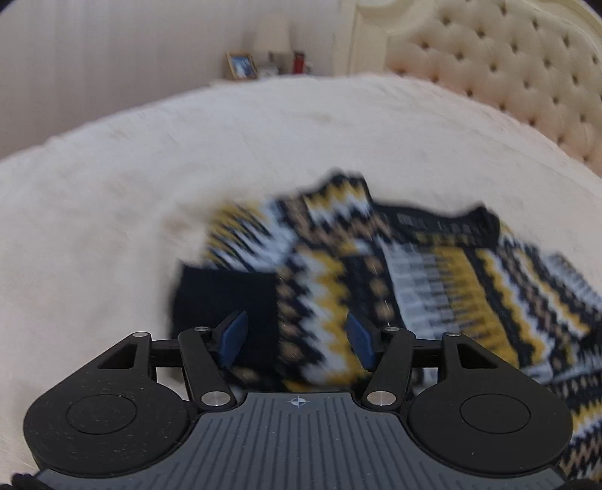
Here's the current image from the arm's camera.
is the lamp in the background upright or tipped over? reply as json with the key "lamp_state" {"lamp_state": "upright"}
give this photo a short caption robot gripper over a patterned garment on a bed
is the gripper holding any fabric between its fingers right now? no, it's not holding any
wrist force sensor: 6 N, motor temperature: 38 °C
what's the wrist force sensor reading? 6 N
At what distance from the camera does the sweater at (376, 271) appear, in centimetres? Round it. 19
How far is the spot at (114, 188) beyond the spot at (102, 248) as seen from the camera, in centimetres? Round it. 5
